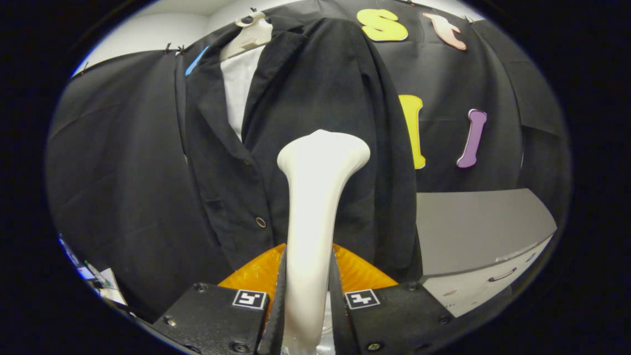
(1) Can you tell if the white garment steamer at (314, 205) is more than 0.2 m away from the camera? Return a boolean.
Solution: False
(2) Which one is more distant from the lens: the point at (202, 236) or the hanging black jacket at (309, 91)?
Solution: The point at (202, 236).
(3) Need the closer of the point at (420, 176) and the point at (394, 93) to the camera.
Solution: The point at (394, 93).
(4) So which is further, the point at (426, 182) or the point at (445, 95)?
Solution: The point at (426, 182).
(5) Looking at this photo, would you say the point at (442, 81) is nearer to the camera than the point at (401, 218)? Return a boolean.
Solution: False
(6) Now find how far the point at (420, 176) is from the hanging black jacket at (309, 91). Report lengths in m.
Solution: 0.595 m.
